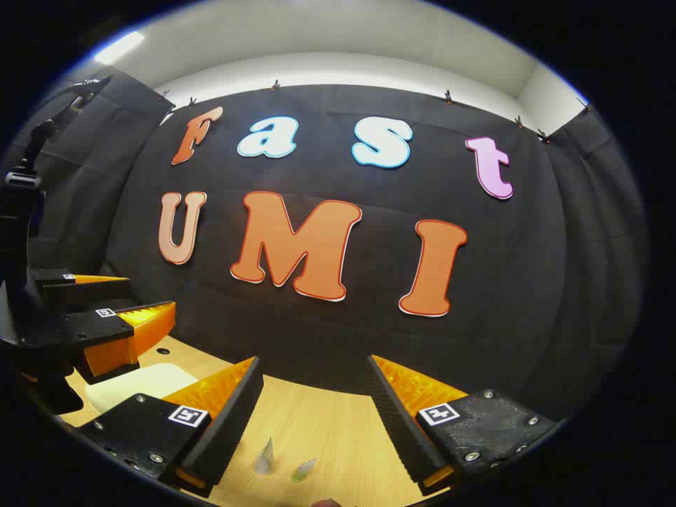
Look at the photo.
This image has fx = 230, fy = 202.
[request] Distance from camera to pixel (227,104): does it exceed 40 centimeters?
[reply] yes
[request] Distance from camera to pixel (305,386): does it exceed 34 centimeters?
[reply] yes
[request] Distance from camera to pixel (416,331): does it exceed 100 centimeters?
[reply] no
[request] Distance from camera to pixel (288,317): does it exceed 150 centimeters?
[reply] no
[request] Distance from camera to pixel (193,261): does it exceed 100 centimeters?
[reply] no
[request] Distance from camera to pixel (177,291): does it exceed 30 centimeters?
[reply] yes
